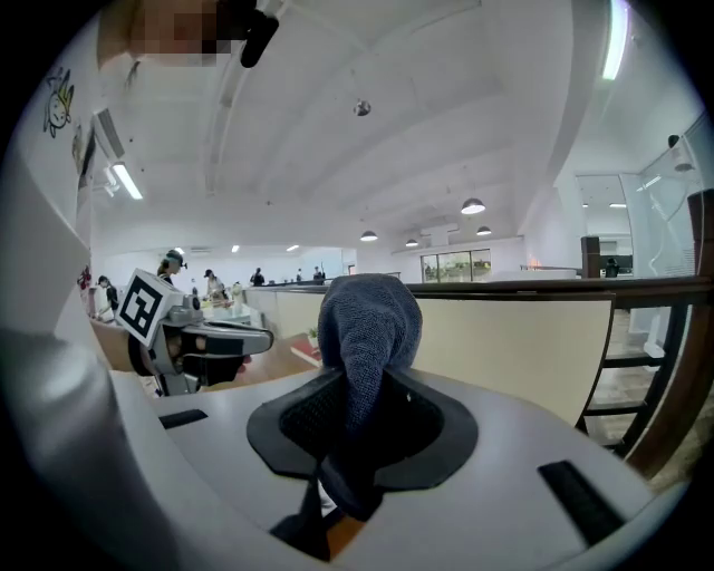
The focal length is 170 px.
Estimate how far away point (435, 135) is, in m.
2.308
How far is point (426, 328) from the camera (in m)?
0.479
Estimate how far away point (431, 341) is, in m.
0.471
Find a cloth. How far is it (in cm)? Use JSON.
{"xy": [370, 316], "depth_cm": 10.1}
